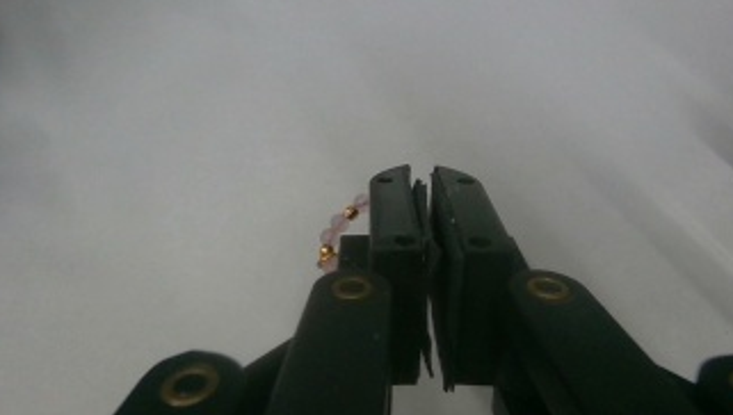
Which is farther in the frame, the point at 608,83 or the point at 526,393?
the point at 608,83

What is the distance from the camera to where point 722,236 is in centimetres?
14.0

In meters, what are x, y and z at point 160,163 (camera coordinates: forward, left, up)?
(0.162, 0.067, 0.015)

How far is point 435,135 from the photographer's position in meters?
0.160

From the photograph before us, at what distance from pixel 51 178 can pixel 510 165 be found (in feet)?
0.484

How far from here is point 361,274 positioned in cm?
7.6

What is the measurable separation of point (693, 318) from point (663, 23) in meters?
0.107

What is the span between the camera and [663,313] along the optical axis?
13.3cm

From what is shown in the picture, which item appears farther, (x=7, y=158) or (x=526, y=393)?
(x=7, y=158)

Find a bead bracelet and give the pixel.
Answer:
(336, 231)

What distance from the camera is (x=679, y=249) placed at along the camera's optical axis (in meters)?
0.139

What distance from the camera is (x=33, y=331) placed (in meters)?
0.141

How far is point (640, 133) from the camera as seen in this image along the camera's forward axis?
0.156 meters

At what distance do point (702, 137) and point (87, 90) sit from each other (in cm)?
20.8

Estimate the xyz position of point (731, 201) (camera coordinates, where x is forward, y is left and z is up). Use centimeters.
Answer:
(14.5, -10.8, 0.2)

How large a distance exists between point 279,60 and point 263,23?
2.0cm

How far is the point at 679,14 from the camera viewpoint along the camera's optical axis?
17.6 cm

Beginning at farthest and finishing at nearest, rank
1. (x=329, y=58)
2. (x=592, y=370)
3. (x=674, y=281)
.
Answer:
(x=329, y=58)
(x=674, y=281)
(x=592, y=370)
